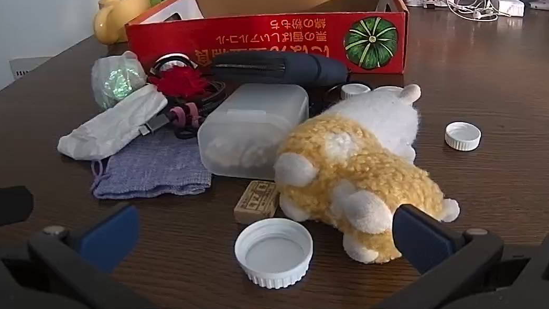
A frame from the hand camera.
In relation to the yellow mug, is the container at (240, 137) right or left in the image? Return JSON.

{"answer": "right"}

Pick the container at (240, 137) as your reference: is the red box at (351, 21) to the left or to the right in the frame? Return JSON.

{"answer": "right"}

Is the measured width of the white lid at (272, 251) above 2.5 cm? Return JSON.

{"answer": true}

